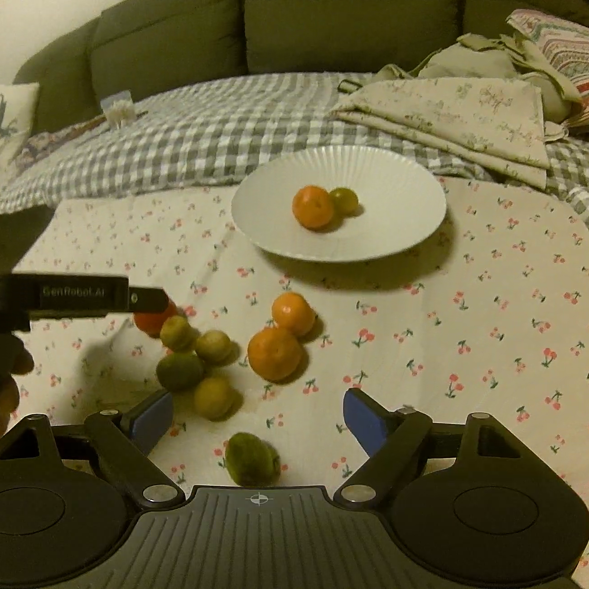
the small green fruit near (180, 371) aperture needed (centimetres) = 3.6
